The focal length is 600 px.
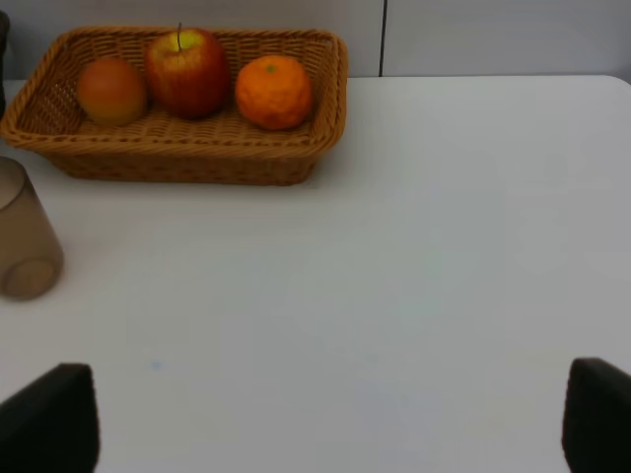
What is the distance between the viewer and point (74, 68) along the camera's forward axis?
2.053 ft

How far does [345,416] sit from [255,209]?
0.697 ft

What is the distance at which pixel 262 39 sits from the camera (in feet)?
2.08

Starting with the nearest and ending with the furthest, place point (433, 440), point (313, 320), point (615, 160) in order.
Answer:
point (433, 440)
point (313, 320)
point (615, 160)

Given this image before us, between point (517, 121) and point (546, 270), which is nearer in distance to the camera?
point (546, 270)

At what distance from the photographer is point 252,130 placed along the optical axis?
0.61m

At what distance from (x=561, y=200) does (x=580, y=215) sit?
0.87 inches

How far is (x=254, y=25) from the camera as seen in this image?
0.64 meters

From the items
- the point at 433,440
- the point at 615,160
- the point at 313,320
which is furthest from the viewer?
the point at 615,160

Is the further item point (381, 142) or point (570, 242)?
point (381, 142)

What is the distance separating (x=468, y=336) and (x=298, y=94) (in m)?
0.28

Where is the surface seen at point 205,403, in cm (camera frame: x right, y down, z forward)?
(-7.7, 11.5, 41.6)

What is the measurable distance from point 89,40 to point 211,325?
0.36 metres

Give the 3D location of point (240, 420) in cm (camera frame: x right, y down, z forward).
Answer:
(-5.3, 12.4, 40.8)

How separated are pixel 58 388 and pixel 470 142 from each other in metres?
0.56

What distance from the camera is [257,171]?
1.772ft

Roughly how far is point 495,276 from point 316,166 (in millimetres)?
200

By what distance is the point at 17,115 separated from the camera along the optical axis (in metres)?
0.53

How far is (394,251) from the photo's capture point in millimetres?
511

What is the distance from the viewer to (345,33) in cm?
65.0

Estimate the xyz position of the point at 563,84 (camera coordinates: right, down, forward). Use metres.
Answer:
(0.276, -0.172, 0.681)

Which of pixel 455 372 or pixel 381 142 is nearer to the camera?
pixel 455 372

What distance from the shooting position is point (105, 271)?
0.49 metres
